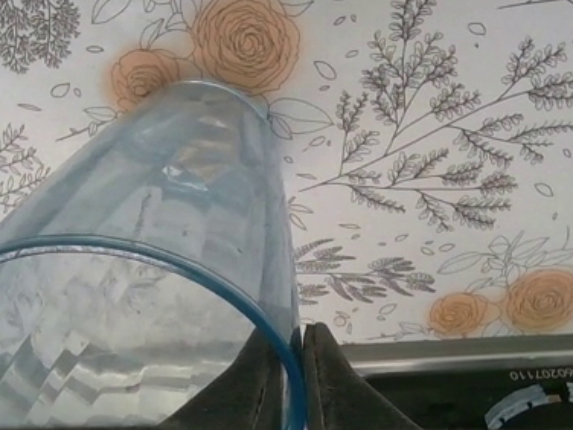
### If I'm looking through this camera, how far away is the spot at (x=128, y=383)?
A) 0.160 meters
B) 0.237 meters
A

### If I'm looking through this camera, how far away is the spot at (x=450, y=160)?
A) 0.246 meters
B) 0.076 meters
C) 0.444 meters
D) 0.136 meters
A

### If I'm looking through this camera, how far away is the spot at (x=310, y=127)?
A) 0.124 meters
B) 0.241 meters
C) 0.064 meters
B

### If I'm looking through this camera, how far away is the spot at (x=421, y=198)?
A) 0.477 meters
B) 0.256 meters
B

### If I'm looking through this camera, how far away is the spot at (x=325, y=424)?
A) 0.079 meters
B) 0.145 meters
A

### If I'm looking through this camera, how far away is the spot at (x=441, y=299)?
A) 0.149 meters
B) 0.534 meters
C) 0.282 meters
C

